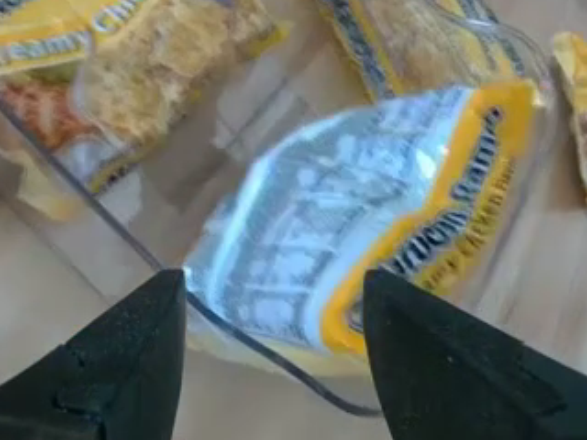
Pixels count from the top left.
Q: Along the viewing direction, how far away is pixel x=243, y=235?
a) 5.6 inches
b) 3.8 inches
c) 12.0 inches
d) 8.2 inches
A: d
Q: the camera and pixel x=19, y=6 more than 20 inches apart?
a) Yes
b) No
A: b
Q: Now find how far pixel x=243, y=235 is from pixel x=19, y=6.
a) 1.3 inches
b) 4.5 inches
c) 2.0 inches
d) 3.0 inches
A: b
Q: Pixel x=316, y=55 vs pixel x=512, y=99: is the first one farther from the camera?
a) No
b) Yes
A: b
Q: How far into the scene is pixel x=57, y=341, counting from the camera?
a) 14.6 inches
b) 2.8 inches
c) 8.4 inches
d) 4.9 inches
A: c
Q: i need the depth for pixel x=364, y=35
a) 2.7 inches
b) 13.0 inches
c) 7.7 inches
d) 4.6 inches
A: b
